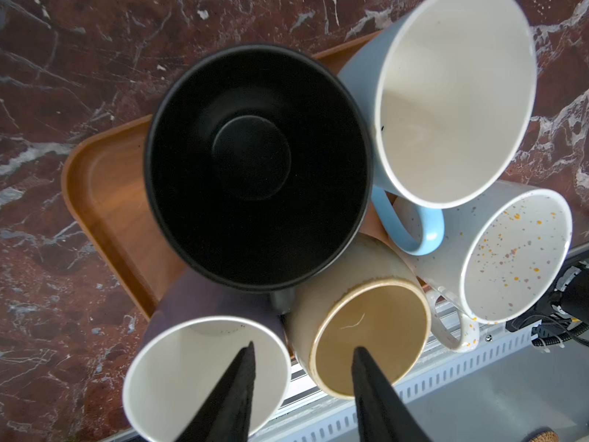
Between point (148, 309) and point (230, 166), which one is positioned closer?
point (230, 166)

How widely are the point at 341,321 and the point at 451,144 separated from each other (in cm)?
13.9

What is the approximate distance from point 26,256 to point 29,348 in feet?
0.241

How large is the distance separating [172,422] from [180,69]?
209mm

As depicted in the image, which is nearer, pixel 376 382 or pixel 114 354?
pixel 376 382

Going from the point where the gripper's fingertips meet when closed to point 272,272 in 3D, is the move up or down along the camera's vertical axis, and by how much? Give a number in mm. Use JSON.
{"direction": "up", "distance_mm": 28}

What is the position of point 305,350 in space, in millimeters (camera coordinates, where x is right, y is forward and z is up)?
(7, 148, -72)

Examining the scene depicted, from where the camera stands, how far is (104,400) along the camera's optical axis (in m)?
0.226

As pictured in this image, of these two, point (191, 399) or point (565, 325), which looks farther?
point (565, 325)

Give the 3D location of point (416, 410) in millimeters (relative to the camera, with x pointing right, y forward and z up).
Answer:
(166, 330, -240)

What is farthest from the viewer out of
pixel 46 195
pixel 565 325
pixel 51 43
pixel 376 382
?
pixel 565 325

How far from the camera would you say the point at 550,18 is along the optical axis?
8.55 inches

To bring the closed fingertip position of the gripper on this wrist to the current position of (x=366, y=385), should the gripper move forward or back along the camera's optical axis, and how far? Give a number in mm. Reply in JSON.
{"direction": "back", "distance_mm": 20}

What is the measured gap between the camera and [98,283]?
196mm

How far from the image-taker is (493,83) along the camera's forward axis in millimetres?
119

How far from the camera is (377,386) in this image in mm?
71

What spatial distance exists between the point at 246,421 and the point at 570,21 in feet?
1.281

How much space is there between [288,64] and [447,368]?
0.388 metres

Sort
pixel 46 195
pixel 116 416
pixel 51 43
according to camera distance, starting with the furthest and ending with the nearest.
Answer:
pixel 116 416 > pixel 46 195 > pixel 51 43

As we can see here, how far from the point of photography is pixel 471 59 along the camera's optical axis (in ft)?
0.394

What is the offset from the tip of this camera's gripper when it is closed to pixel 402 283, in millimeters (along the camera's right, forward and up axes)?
(61, 50, 16)

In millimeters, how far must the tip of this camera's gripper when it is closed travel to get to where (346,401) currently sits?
260

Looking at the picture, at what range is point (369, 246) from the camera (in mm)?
165

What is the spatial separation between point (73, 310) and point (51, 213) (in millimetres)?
73

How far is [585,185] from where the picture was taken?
0.954 ft

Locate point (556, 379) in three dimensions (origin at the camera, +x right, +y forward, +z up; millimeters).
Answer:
(441, 399, -249)

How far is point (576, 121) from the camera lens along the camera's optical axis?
0.851 ft
